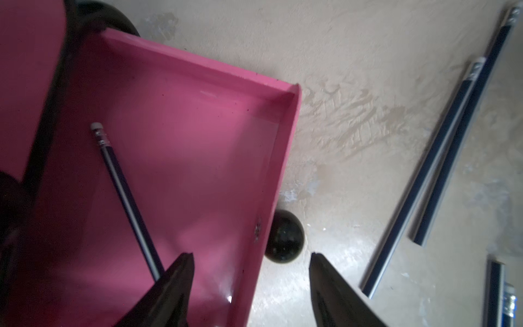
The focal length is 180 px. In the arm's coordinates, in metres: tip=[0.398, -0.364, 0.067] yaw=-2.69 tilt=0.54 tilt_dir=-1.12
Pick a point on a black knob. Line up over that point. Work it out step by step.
Black knob: pixel (284, 238)
Where the gripper would land: (255, 255)
Error right in the picture ≈ 0.017 m
Error up in the picture ≈ 0.006 m
Picture right, in the arm's axes = (cos(yaw), sin(yaw)) = (cos(-2.69), sin(-2.69)) = (-0.900, -0.436)
Picture up, in the arm's axes = (-sin(yaw), cos(yaw)) = (0.436, -0.900)
Move = error right × picture right + error up × picture up = 0.017 × (-0.900, -0.436) + 0.006 × (0.436, -0.900) = (-0.013, -0.013) m
Goal = tip + move = (0.398, -0.364) + (-0.013, -0.013) = (0.385, -0.377) m
Length of the move = √((-0.013)² + (-0.013)²) = 0.018 m
Lined up before moving (within 0.02 m)? 0.018 < 0.02, so yes
